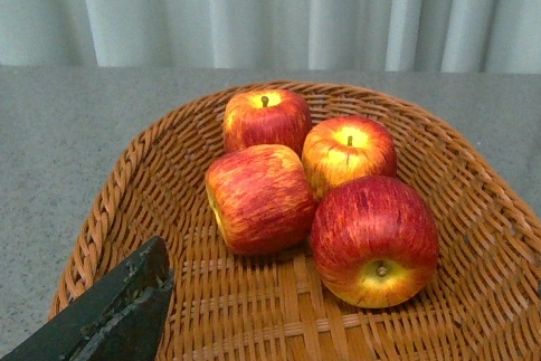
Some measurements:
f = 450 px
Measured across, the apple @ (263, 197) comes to 5.9 centimeters.
